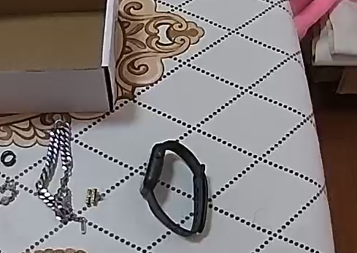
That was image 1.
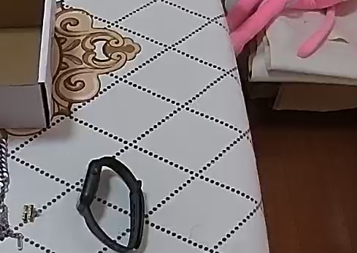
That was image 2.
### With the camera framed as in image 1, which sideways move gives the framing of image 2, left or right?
Right.

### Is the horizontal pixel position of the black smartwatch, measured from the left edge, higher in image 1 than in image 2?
Yes.

